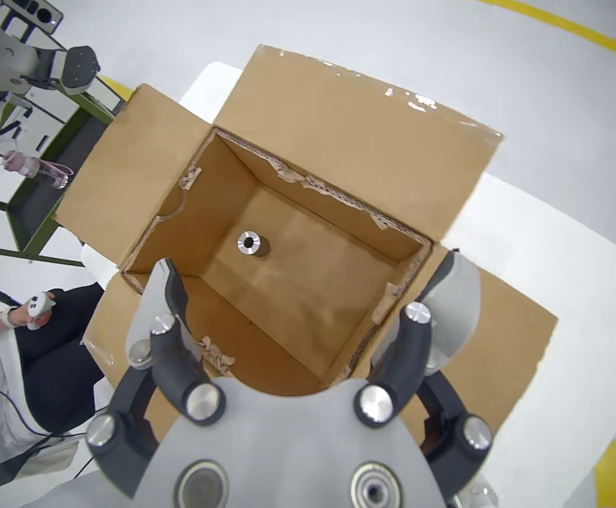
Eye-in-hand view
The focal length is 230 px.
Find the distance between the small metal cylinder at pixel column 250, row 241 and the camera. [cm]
37.8 centimetres

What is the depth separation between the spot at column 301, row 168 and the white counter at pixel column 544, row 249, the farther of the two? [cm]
5.5 centimetres

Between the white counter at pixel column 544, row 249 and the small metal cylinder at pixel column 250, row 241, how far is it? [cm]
45.0 centimetres

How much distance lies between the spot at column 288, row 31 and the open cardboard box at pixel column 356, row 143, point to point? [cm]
159.6 centimetres

